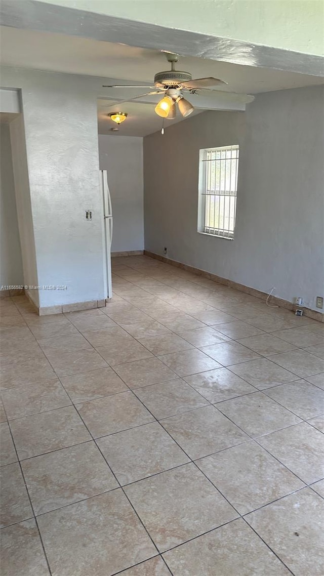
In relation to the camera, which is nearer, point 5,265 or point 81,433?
point 81,433

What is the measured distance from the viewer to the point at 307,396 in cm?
274

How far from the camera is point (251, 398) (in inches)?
107

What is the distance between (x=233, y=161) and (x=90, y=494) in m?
4.62

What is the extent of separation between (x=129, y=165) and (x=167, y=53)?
4.80 metres

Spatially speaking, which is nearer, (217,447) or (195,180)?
(217,447)

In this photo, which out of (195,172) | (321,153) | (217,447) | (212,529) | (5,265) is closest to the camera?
(212,529)

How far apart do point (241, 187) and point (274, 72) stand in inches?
68.4

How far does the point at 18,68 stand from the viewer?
364cm

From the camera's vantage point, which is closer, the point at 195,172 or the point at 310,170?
the point at 310,170

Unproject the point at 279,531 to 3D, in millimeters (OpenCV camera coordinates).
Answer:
(511, 1059, 1679)

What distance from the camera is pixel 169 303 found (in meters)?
4.88

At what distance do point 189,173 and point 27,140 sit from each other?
116 inches

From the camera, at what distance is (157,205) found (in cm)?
737

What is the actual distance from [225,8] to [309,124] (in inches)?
111

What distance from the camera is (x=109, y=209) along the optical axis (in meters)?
4.62

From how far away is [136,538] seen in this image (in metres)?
1.64

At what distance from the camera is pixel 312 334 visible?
385 centimetres

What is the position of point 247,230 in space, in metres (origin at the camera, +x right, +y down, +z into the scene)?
(1.13, -0.76, 5.08)

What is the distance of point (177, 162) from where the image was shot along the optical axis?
21.3 ft

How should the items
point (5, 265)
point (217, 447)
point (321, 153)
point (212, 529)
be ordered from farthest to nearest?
point (5, 265)
point (321, 153)
point (217, 447)
point (212, 529)

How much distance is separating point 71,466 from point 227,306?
3057mm

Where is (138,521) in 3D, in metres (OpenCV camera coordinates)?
(-0.10, 1.04, 1.73)
